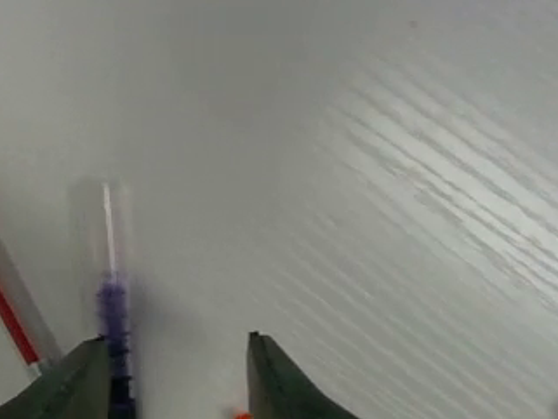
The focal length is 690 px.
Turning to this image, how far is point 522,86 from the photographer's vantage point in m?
0.205

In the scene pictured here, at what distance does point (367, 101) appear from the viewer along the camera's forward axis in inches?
7.94

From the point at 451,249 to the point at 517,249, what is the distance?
0.75 inches

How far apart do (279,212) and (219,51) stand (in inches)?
1.92

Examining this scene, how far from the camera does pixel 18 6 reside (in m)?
0.194

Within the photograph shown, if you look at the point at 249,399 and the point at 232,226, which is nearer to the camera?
the point at 249,399

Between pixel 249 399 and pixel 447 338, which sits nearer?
pixel 249 399

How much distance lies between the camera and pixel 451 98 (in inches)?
8.02

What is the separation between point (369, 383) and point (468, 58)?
0.097 m

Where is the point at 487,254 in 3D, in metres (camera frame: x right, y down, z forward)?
(0.059, 0.013, 0.205)

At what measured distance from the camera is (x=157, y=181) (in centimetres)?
19.7

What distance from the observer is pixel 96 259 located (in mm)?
196

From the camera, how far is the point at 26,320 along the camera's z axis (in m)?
0.194

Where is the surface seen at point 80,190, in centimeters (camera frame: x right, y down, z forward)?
(-5.7, -0.6, 19.5)

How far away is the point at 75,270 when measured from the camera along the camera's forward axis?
7.69 inches

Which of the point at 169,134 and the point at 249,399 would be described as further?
the point at 169,134

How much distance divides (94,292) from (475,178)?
0.115 m

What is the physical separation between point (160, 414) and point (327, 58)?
4.49 inches

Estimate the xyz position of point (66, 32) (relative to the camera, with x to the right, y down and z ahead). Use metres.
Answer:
(-0.061, -0.051, 0.195)

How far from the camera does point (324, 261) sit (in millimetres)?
201
